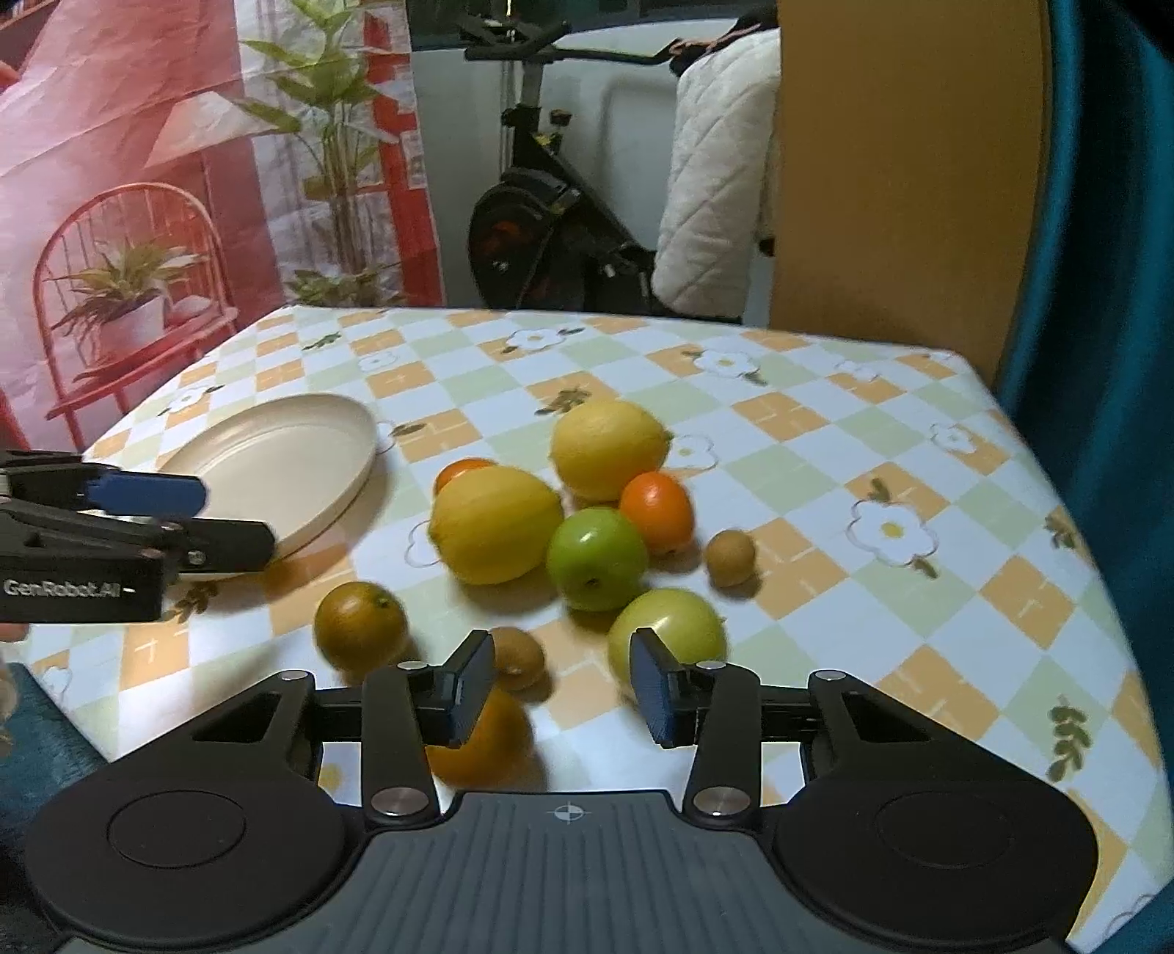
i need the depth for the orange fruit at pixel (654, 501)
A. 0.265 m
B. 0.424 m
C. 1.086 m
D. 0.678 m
A

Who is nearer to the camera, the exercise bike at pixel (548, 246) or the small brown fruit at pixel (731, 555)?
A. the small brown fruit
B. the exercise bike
A

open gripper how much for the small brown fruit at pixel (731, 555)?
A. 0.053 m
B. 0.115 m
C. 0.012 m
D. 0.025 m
D

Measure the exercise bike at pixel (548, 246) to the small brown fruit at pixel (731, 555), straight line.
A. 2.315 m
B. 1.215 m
B

